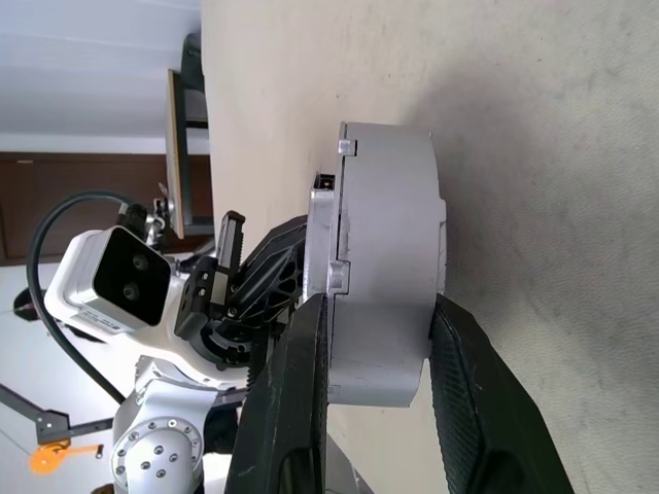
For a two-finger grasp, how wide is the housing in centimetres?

Side to side, the width of the housing is about 2.6 cm.

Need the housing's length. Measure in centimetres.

In the real world, the longest dimension of the housing is about 7.2 cm.

